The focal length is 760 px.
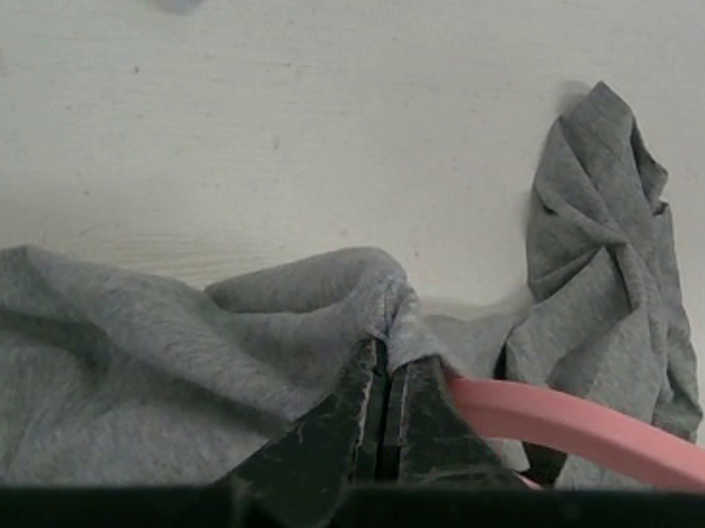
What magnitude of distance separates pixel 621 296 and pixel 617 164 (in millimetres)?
79

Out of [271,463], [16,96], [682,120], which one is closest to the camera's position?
[271,463]

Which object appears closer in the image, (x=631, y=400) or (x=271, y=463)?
(x=271, y=463)

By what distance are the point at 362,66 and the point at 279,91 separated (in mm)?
49

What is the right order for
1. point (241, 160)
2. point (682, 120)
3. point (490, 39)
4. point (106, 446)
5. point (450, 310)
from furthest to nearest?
point (682, 120) → point (490, 39) → point (450, 310) → point (241, 160) → point (106, 446)

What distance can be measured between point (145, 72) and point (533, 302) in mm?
228

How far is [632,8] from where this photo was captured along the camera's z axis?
47.5 cm

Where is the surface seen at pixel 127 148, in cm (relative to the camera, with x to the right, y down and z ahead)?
(-9.9, -5.1, 34.4)

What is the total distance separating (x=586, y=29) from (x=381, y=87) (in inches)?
6.01

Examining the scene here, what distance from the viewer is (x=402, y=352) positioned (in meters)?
0.135

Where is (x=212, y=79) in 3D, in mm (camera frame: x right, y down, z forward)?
(-65, -87, 364)

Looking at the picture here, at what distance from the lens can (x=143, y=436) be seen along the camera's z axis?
0.250 meters

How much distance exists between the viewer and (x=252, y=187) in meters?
0.363

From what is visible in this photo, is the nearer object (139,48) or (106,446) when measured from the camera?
(106,446)

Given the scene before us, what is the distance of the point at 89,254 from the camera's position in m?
0.331

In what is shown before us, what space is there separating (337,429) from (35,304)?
210 millimetres

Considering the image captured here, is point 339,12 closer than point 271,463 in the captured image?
No

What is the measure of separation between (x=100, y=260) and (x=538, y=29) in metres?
0.281

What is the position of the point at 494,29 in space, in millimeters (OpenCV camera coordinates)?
(82, -135, 431)

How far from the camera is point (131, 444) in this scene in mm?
250

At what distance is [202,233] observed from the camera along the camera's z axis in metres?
0.350

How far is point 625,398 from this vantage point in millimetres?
348

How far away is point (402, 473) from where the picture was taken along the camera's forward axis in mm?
84
